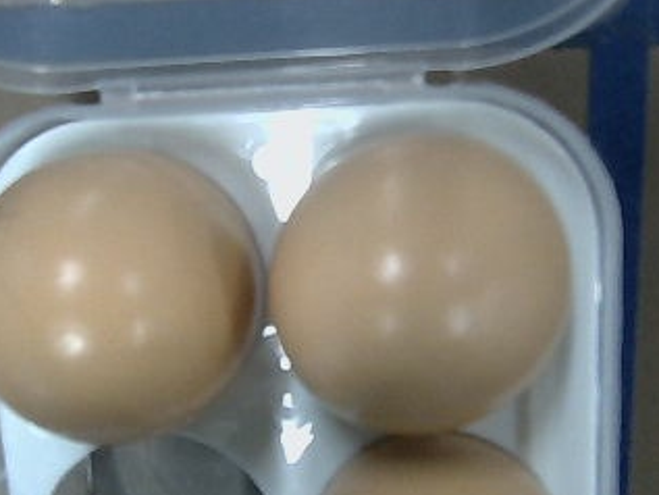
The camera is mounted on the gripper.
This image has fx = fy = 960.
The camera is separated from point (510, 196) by 5.0 inches.
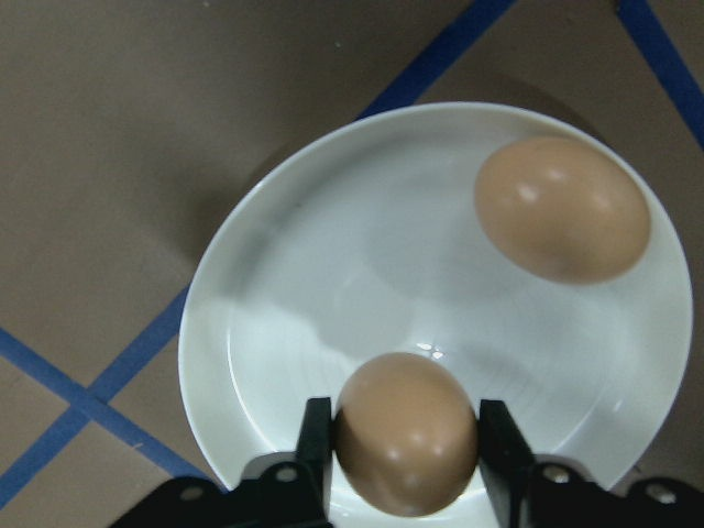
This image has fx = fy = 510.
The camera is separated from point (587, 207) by 5.7 inches.
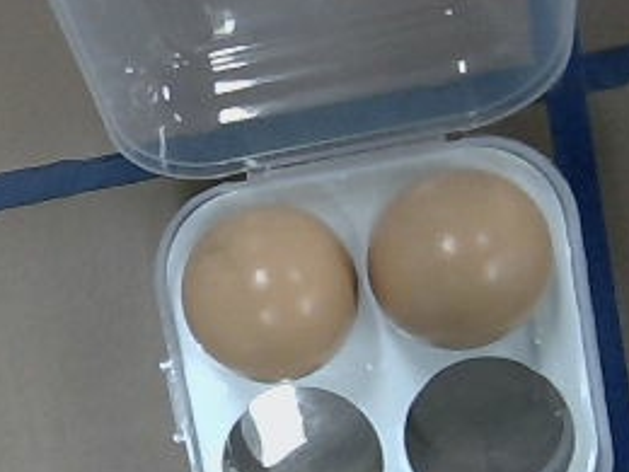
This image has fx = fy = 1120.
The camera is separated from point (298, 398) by 11.0 inches.
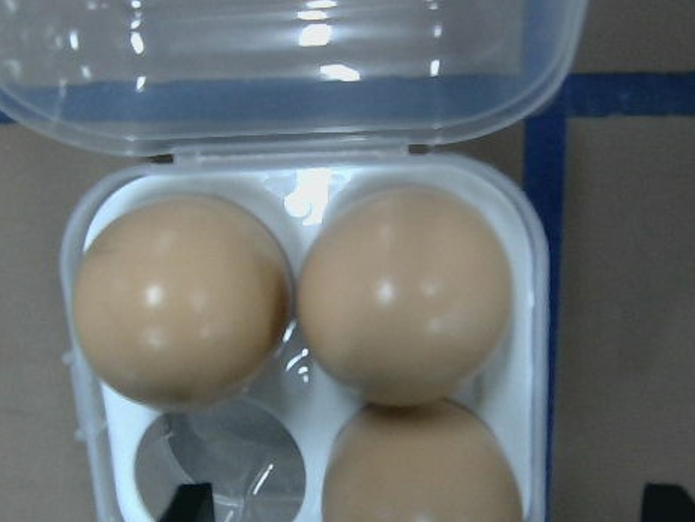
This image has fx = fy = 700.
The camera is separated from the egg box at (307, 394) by 6.1 inches.
